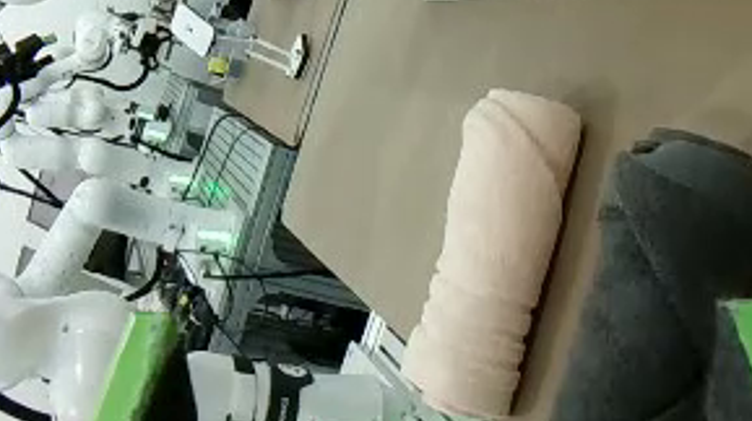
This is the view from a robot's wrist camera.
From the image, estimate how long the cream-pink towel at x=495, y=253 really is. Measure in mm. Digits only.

212

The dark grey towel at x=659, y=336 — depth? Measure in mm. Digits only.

415

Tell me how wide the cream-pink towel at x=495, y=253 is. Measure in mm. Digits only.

73

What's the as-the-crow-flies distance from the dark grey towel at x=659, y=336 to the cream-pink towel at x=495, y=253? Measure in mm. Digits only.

191

